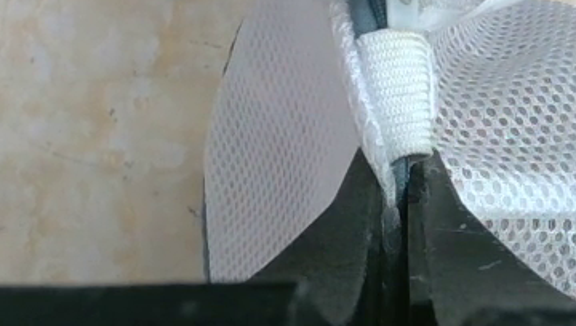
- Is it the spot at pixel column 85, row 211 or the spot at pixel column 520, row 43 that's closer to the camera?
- the spot at pixel column 520, row 43
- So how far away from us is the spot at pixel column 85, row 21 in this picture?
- approximately 36.8 cm
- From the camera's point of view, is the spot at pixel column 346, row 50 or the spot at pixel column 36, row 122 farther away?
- the spot at pixel column 36, row 122
